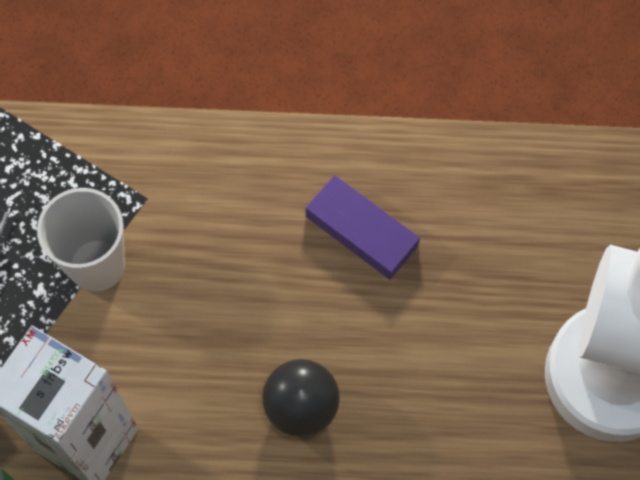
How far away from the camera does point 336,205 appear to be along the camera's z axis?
3.997 ft

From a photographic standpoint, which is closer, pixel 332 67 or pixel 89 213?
pixel 89 213

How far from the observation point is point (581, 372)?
1.146 meters

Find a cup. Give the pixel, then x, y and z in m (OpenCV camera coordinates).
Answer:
[84,237], at (-0.215, -0.002, 1.214)

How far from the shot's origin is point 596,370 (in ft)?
3.612

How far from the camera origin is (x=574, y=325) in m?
1.164

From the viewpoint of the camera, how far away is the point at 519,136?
126.9 cm

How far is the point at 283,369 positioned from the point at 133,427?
0.141 m

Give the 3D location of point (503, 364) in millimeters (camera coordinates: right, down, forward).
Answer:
(164, 111, 1188)

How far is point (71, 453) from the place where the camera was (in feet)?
3.334

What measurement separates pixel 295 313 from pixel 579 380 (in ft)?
0.848

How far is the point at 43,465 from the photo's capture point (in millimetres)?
1154

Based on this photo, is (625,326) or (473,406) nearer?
(625,326)

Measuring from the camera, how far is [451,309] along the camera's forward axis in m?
1.206

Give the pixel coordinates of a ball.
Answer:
(300, 398)

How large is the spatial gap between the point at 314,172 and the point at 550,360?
11.15 inches

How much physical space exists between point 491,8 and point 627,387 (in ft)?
4.556

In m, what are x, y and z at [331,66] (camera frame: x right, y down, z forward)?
(0.020, -0.303, 2.325)

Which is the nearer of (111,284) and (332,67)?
(111,284)
